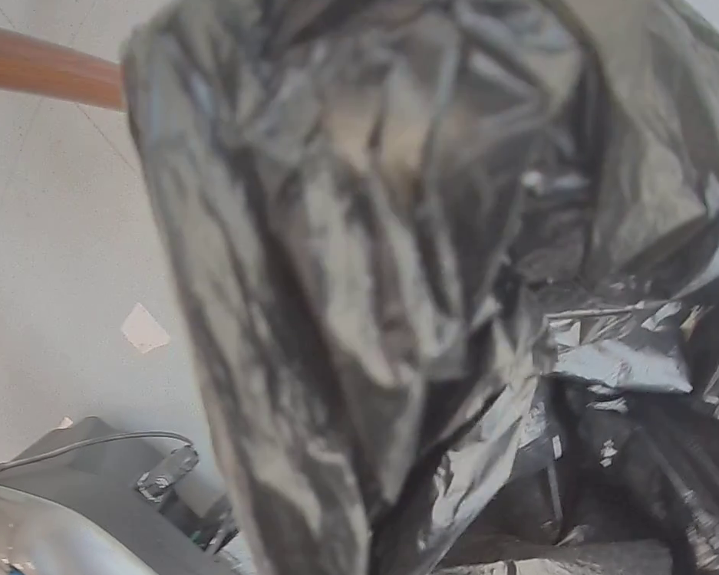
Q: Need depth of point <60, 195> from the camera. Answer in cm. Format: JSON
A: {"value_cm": 41.8}
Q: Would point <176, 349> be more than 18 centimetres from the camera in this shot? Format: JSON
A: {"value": true}
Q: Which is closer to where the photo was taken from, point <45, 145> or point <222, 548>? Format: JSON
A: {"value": "point <222, 548>"}
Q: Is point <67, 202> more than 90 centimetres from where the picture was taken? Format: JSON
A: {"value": false}
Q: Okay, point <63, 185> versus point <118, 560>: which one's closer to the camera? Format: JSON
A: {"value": "point <118, 560>"}
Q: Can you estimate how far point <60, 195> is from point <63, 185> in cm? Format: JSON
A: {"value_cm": 1.6}
